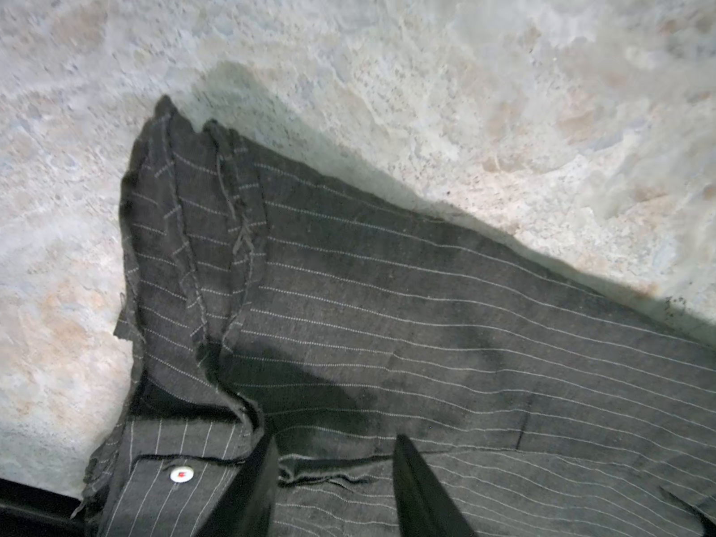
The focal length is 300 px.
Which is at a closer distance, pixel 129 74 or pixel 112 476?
pixel 129 74

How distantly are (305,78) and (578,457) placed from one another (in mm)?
281

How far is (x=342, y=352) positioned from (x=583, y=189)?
0.478ft

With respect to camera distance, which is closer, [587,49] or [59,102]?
[59,102]

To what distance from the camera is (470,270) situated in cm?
15.4

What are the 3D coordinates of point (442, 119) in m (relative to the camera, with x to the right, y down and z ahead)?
(0.037, -0.062, 0.139)

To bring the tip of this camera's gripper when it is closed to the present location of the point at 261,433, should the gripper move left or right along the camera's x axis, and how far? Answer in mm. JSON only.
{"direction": "left", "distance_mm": 39}

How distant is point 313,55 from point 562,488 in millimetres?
303

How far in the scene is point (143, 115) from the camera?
0.114m

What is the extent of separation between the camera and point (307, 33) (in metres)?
0.118

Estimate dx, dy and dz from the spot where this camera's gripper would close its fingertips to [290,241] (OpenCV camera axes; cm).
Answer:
(-1.9, -6.3, 2.9)

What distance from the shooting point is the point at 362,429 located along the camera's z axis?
169 millimetres

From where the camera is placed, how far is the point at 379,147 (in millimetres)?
137

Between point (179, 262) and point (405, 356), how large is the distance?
0.382ft

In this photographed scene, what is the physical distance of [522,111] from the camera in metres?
0.146

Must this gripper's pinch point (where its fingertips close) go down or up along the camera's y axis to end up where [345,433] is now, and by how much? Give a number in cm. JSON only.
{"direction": "down", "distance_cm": 3.3}

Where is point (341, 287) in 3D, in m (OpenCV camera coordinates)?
(-0.008, 0.008, 0.134)

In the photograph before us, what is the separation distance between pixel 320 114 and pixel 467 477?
0.224 m

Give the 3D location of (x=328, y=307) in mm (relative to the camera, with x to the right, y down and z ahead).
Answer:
(-14, 17, 136)

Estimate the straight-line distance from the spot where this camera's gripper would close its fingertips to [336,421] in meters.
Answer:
0.075

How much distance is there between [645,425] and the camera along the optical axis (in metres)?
0.222

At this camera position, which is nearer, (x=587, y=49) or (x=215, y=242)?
(x=215, y=242)

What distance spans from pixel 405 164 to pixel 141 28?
0.114 metres

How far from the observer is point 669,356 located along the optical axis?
8.19 inches

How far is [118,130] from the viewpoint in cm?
11.4
